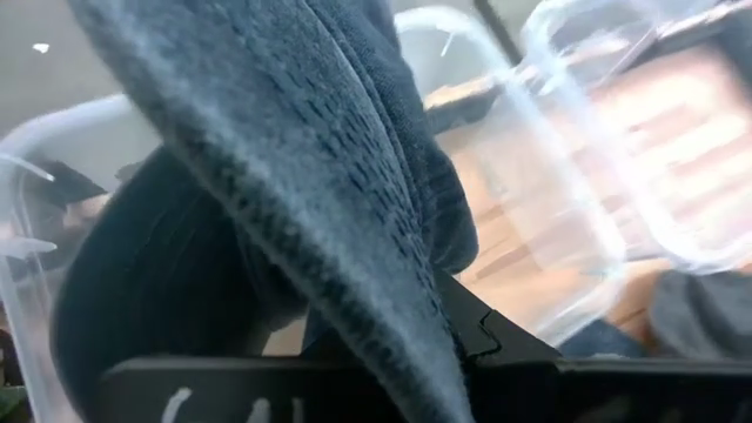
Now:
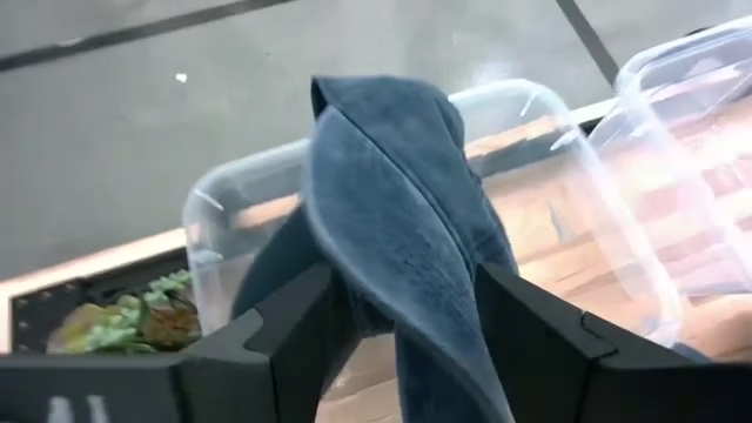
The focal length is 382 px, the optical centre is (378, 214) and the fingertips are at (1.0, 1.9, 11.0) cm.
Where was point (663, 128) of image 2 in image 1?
[579, 90]
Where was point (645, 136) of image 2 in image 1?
[558, 98]
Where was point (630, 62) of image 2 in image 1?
[535, 13]
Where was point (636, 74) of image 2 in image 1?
[544, 27]
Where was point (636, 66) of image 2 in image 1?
[543, 18]
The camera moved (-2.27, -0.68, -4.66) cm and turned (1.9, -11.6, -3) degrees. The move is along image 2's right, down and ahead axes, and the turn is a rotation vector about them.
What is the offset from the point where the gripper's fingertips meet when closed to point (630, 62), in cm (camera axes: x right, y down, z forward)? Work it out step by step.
In image 1: (535, 13)
Lens distortion: small
Corrected for the turn = (535, 13) rotated by (-1.9, 11.6, 3) degrees = (643, 18)
Shift in y = 18 - 62 = -44 px
Pixels from centre = 18 - 214 = -196 px
Depth = (focal length * move down - pixels from centre * move ahead) / shift = (382 * (-0.68) - (-196) * (-4.66)) / (-44) = (-259.76 - 913.36) / (-44) = -1173.12 / (-44) = 26.7 cm
Right of the camera ~ 17.9 cm
Down from the camera ~ -10.7 cm
From the fingertips = (right, down, depth) - fingertips = (17.9, -10.7, 26.7) - (1.0, 1.9, 11.0) = (16.9, -12.6, 15.7) cm
Would the fingertips close on that exact spot? no
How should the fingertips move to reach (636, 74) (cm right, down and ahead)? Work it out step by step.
In image 1: (544, 27)
Lens distortion: small
Corrected for the turn = (544, 27) rotated by (-1.9, 11.6, 3) degrees = (653, 33)
Shift in y = 33 - 74 = -41 px
Pixels from centre = 33 - 214 = -181 px
Depth = (focal length * move down - pixels from centre * move ahead) / shift = (382 * (-0.68) - (-181) * (-4.66)) / (-41) = (-259.76 - 843.46) / (-41) = -1103.22 / (-41) = 26.9 cm
Right of the camera ~ 18.5 cm
Down from the camera ~ -10.0 cm
From the fingertips = (right, down, depth) - fingertips = (18.5, -10.0, 26.9) - (1.0, 1.9, 11.0) = (17.5, -11.9, 15.9) cm
Would the fingertips close on that exact spot? no
